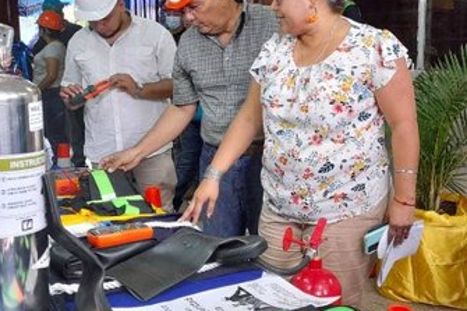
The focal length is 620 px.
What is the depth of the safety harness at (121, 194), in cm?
158.5
